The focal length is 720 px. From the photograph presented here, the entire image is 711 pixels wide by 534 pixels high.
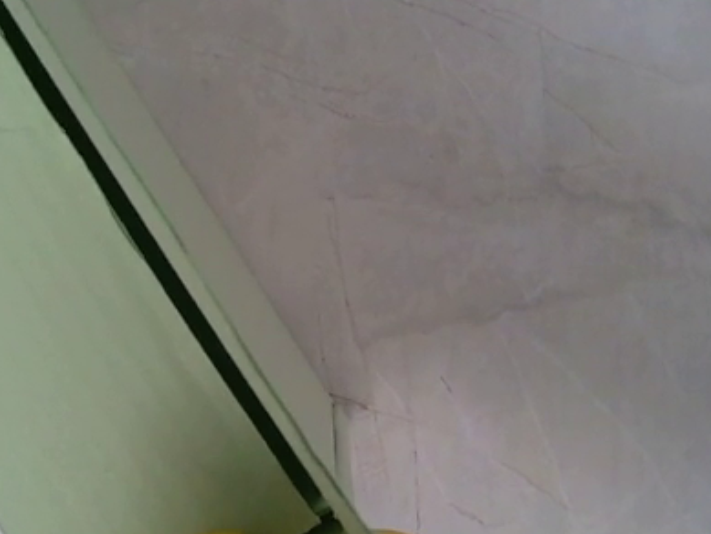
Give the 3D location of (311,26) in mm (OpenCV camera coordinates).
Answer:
(-13, -68, 205)

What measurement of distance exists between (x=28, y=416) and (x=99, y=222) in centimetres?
2.8

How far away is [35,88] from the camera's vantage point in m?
0.095

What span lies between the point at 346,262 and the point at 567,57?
85 mm

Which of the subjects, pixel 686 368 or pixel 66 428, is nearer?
pixel 66 428

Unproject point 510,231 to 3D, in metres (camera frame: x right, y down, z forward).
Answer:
(0.043, -0.010, 0.205)

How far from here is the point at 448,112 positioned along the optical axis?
20.6 cm

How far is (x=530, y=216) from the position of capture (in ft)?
0.675

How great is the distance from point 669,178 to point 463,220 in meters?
0.060

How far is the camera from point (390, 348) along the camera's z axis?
19.9cm

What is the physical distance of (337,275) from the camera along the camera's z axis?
0.654 ft

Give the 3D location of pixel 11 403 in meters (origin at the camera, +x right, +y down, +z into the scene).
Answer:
(-0.047, 0.019, 0.093)

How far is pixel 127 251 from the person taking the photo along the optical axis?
94mm

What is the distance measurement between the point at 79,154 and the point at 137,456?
4.1 cm

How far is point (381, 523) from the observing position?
0.638 ft

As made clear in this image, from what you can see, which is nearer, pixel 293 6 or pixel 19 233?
pixel 19 233

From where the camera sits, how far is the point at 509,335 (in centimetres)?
20.2

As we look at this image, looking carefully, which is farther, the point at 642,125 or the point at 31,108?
the point at 642,125

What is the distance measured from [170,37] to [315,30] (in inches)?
1.60

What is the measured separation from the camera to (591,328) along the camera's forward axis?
0.205 m
